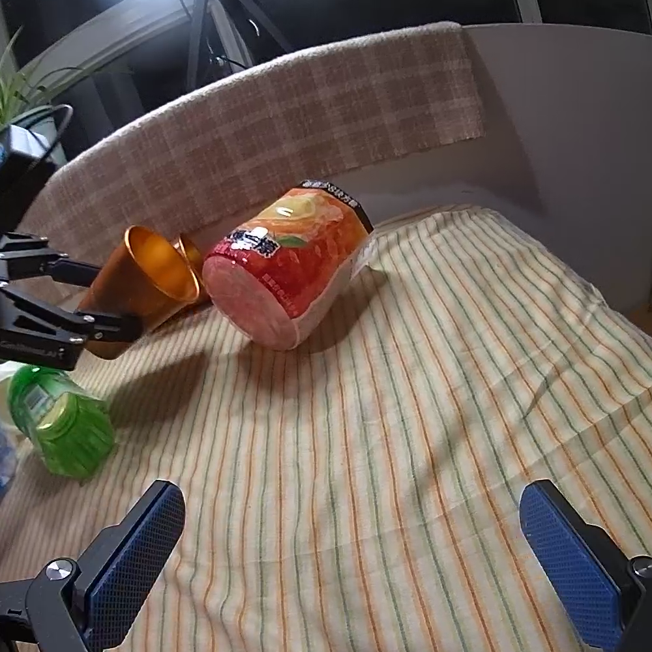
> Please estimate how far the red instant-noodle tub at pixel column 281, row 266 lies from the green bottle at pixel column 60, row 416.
0.170 m.
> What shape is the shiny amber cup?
a tapered, round cup
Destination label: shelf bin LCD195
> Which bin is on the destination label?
LCD195
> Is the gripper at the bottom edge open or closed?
wide open
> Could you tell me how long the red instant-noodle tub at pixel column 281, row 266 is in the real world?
0.117 m.
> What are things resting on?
They are on a surface covered with a striped cloth.
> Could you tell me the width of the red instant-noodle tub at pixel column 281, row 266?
0.073 m.
